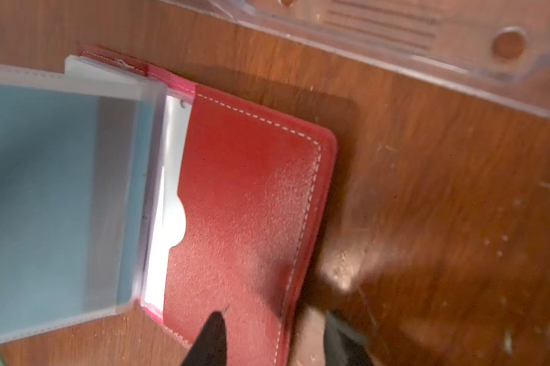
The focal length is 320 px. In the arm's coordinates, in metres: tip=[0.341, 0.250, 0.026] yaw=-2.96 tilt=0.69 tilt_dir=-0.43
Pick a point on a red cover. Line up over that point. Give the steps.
Red cover: at (247, 206)
Going straight down, the gripper lands at: (286, 313)
Gap right in the image ≈ -0.015 m
Gap up in the image ≈ 0.031 m
Image right, in the arm's axes = (cos(yaw), sin(yaw)) = (cos(-2.96), sin(-2.96)) = (-0.984, -0.181)
Image up, in the arm's axes = (-sin(yaw), cos(yaw)) = (0.181, -0.984)
Move = gap right × image right + gap up × image up = -0.015 × (-0.984, -0.181) + 0.031 × (0.181, -0.984) = (0.020, -0.028) m
New position = tip + move = (0.341, 0.250) + (0.020, -0.028) = (0.361, 0.222) m
Distance to move = √(0.020² + (-0.028)²) = 0.034 m
Already lined up (within 0.02 m)? 0.034 ≥ 0.02, so no
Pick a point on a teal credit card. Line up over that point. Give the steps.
Teal credit card: at (39, 192)
Going straight down, the gripper lands at: (286, 313)
Gap right in the image ≈ -0.073 m
Gap up in the image ≈ 0.036 m
Image right, in the arm's axes = (cos(yaw), sin(yaw)) = (cos(-2.96), sin(-2.96)) = (-0.984, -0.181)
Image up, in the arm's axes = (-sin(yaw), cos(yaw)) = (0.181, -0.984)
Move = gap right × image right + gap up × image up = -0.073 × (-0.984, -0.181) + 0.036 × (0.181, -0.984) = (0.078, -0.022) m
New position = tip + move = (0.341, 0.250) + (0.078, -0.022) = (0.419, 0.228) m
Distance to move = √(0.078² + (-0.022)²) = 0.081 m
Already lined up (within 0.02 m)? 0.081 ≥ 0.02, so no
